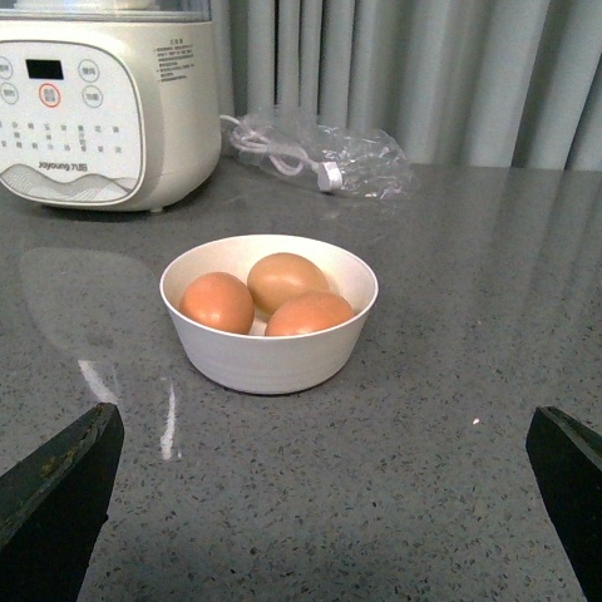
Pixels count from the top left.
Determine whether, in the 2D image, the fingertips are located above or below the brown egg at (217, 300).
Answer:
Below.
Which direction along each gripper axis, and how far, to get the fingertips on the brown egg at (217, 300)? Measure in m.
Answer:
Left: 0.040 meters, down: 0.062 meters and forward: 0.159 meters.
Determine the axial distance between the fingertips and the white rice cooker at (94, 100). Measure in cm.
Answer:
35.6 centimeters.
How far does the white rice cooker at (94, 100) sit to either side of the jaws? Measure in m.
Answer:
Left: 0.156 meters.
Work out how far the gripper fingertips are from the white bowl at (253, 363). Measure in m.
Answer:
0.141 meters.
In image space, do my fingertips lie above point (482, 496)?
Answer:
Yes.
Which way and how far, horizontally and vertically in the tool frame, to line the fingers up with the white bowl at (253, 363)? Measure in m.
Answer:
Left: 0.019 meters and down: 0.074 meters.
